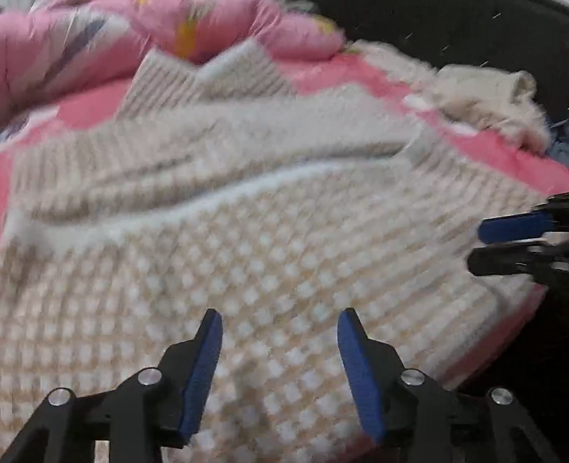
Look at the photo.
Operator: So how far is point [64, 318] from point [274, 305] in m? Digits only.
Robot: 0.110
Operator: From this vantage point, how far off is point [274, 305] in m? Digits only.
Robot: 0.146
Operator: Find the distance between point [234, 420] and the camera. Use m. Digits only.
Robot: 0.108
